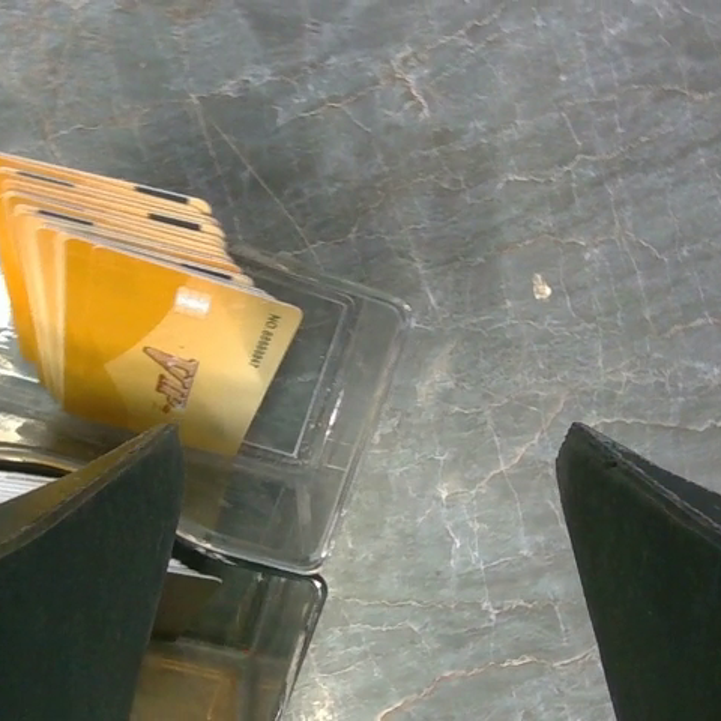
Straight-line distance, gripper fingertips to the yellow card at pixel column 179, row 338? 6.6 cm.
